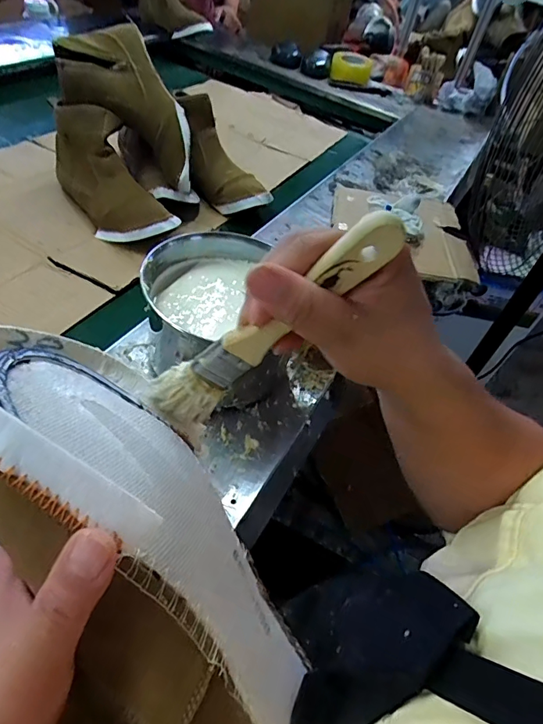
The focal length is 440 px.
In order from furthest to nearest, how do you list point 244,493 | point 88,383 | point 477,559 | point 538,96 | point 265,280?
point 538,96, point 244,493, point 477,559, point 88,383, point 265,280

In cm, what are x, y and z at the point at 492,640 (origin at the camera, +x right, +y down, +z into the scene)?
(9.6, 12.1, 19.2)

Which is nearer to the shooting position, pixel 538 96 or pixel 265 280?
pixel 265 280

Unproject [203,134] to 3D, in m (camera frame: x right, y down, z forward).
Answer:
(-0.131, -0.435, 0.847)

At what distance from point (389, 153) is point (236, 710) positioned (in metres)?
1.163

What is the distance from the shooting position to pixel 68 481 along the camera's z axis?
16.5 cm

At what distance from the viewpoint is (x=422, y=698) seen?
0.617 ft

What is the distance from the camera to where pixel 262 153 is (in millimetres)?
1173

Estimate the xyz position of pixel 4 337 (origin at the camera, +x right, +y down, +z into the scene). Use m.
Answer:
(-0.132, -0.012, 0.218)

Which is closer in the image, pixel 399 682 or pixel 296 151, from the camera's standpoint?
pixel 399 682

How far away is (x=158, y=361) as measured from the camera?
1.598 ft

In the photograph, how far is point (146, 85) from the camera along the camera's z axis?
29.42 inches

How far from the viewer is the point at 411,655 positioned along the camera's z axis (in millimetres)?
205

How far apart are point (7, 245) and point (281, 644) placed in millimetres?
692

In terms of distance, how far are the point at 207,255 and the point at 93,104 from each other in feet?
1.482

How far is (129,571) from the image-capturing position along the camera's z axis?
0.174 m

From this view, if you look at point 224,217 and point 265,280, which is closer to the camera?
point 265,280

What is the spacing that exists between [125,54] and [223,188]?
26.2 centimetres

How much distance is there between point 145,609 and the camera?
179 mm

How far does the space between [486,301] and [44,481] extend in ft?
4.139

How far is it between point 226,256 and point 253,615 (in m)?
0.388

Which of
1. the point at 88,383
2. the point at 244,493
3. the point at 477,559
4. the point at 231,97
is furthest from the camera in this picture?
the point at 231,97

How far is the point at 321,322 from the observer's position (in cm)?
19.3
